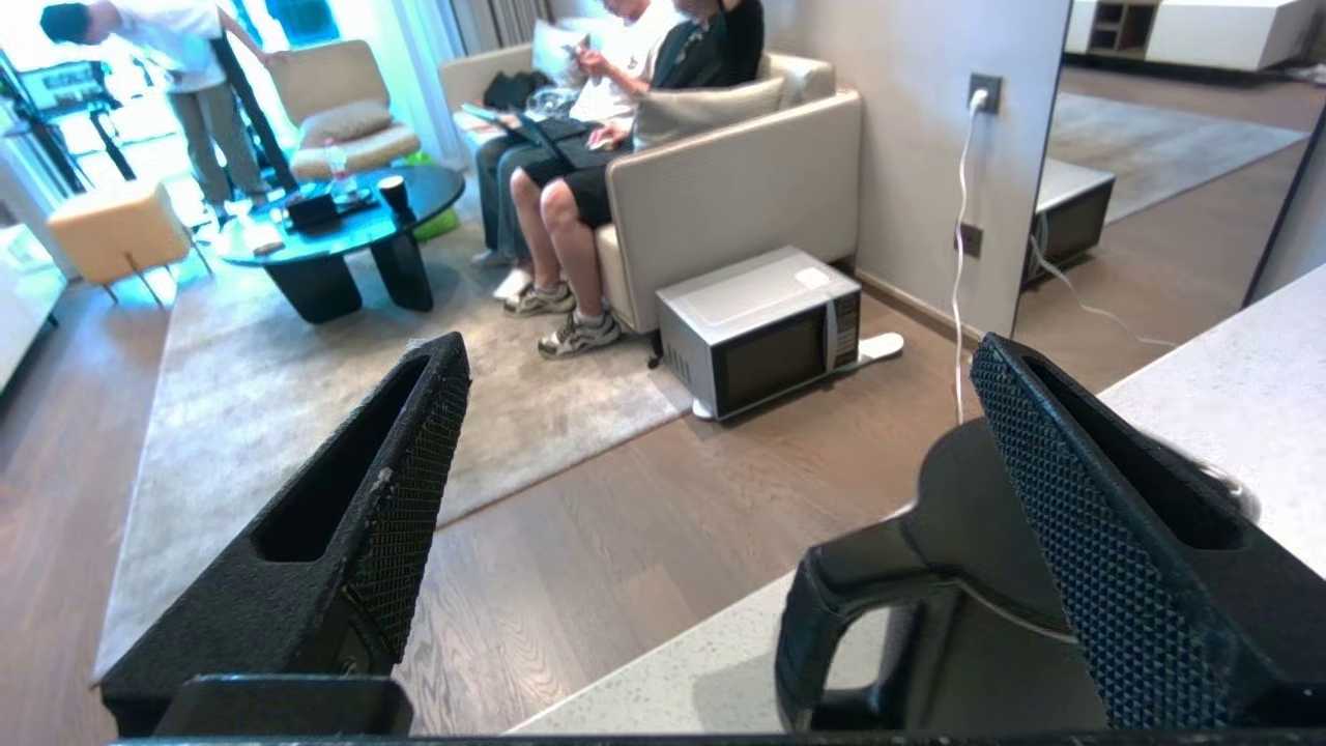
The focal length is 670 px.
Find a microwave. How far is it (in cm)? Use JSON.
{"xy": [757, 319], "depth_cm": 171.1}
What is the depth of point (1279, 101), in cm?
307.5
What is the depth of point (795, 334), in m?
1.745
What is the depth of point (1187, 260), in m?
2.115
